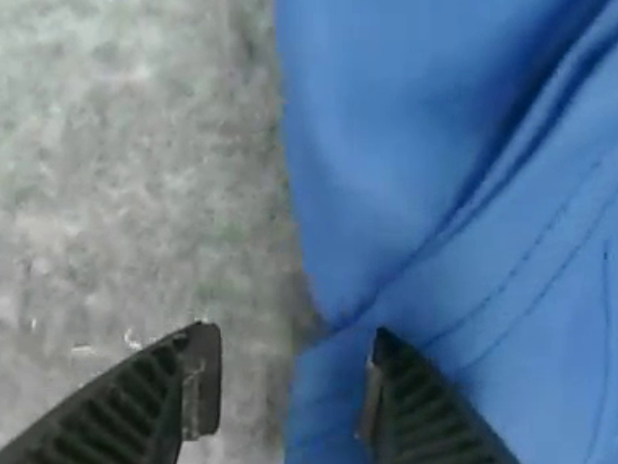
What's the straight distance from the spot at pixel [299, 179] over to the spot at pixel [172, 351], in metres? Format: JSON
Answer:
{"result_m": 0.04}
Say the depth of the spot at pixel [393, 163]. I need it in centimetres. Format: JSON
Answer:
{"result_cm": 12}
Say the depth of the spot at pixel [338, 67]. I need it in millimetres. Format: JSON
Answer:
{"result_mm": 119}
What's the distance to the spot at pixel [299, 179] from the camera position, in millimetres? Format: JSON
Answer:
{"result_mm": 125}
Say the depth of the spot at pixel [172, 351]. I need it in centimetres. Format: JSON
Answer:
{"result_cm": 12}
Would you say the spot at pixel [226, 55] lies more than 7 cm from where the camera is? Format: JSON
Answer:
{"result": true}
